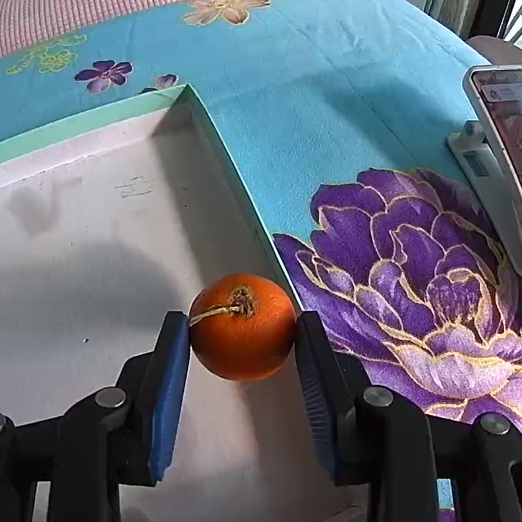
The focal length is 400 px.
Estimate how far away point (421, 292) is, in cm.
16.8
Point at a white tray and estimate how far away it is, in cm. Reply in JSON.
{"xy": [7, 279], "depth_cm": 18.3}
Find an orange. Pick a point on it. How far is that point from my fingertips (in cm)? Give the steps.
Where the fingertips would meet: at (241, 330), depth ≈ 12.9 cm
Orange: at (241, 320), depth ≈ 10.8 cm
Forward = object depth − fingertip depth = 10.8 − 12.9 = -2.1 cm
Right of the fingertips ≈ 0.0 cm
Down from the fingertips ≈ -0.9 cm
Straight-line distance = √(forward² + right² + down²) = √((-2.1)² + 0.0² + (-0.9)²) = 2.3 cm
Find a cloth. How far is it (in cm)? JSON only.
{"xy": [331, 92], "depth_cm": 25.0}
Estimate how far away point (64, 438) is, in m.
0.062
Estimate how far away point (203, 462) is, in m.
0.136
